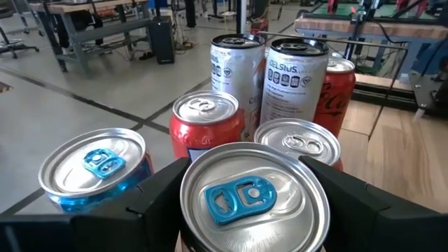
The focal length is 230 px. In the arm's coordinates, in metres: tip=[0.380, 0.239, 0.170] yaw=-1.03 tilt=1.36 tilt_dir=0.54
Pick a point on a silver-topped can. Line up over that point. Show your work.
Silver-topped can: at (297, 143)
Going straight down, the gripper lands at: (246, 167)
Gap right in the picture ≈ 0.037 m
Gap up in the picture ≈ 0.037 m
Picture right, in the arm's axes = (cos(yaw), sin(yaw)) = (cos(-1.03), sin(-1.03)) = (0.515, -0.857)
Picture up, in the arm's axes = (-sin(yaw), cos(yaw)) = (0.857, 0.515)
Move = gap right × picture right + gap up × picture up = 0.037 × (0.515, -0.857) + 0.037 × (0.857, 0.515) = (0.051, -0.013) m
Goal = tip + move = (0.380, 0.239) + (0.051, -0.013) = (0.431, 0.226) m
Length of the move = √(0.051² + (-0.013)²) = 0.053 m
Already lined up (within 0.02 m)? 0.053 ≥ 0.02, so no
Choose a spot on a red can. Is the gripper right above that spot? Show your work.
Red can: at (206, 122)
Going straight down, the gripper lands at: (246, 167)
Gap right in the picture ≈ -0.024 m
Gap up in the picture ≈ 0.065 m
Picture right, in the arm's axes = (cos(yaw), sin(yaw)) = (cos(-1.03), sin(-1.03)) = (0.515, -0.857)
Picture up, in the arm's axes = (-sin(yaw), cos(yaw)) = (0.857, 0.515)
Move = gap right × picture right + gap up × picture up = -0.024 × (0.515, -0.857) + 0.065 × (0.857, 0.515) = (0.043, 0.054) m
Goal = tip + move = (0.380, 0.239) + (0.043, 0.054) = (0.423, 0.293) m
Length of the move = √(0.043² + 0.054²) = 0.069 m
Lined up (within 0.02 m)? 0.069 ≥ 0.02, so no
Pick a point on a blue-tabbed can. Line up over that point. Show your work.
Blue-tabbed can: at (94, 168)
Going straight down, the gripper lands at: (246, 167)
Gap right in the picture ≈ -0.074 m
Gap up in the picture ≈ 0.000 m
Picture right, in the arm's axes = (cos(yaw), sin(yaw)) = (cos(-1.03), sin(-1.03)) = (0.515, -0.857)
Picture up, in the arm's axes = (-sin(yaw), cos(yaw)) = (0.857, 0.515)
Move = gap right × picture right + gap up × picture up = -0.074 × (0.515, -0.857) + 0.000 × (0.857, 0.515) = (-0.038, 0.063) m
Goal = tip + move = (0.380, 0.239) + (-0.038, 0.063) = (0.342, 0.302) m
Length of the move = √((-0.038)² + 0.063²) = 0.074 m
Already lined up (within 0.02 m)? 0.074 ≥ 0.02, so no
